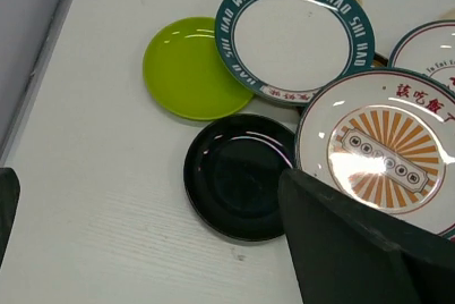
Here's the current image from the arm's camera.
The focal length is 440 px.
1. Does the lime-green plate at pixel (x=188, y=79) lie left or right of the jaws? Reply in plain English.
The answer is right.
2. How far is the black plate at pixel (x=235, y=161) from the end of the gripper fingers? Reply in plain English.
Estimated at 0.381 m.
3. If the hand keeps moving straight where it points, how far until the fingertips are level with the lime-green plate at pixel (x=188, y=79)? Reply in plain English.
Looks like 0.323 m.
